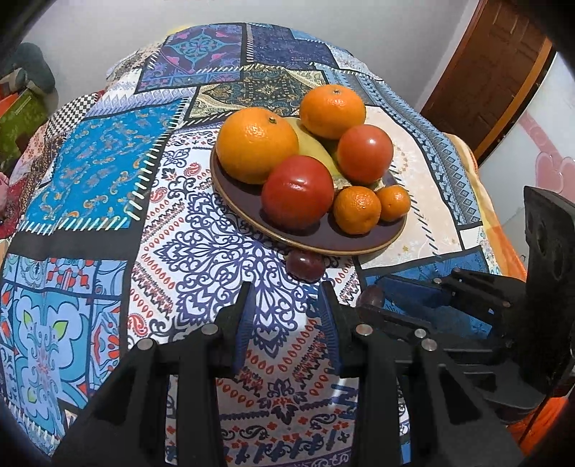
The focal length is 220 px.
the plate at 359,248 observed depth (centimeters) ... 15.1
distance the plate at 359,248 to the spot at 117,171 (centimeters) ... 23.1
far object the spot at 249,49 vs the spot at 344,126 ... spot at 249,49
excess range of the spot at 190,118 relative to the spot at 390,330 (centimeters) ... 13.5
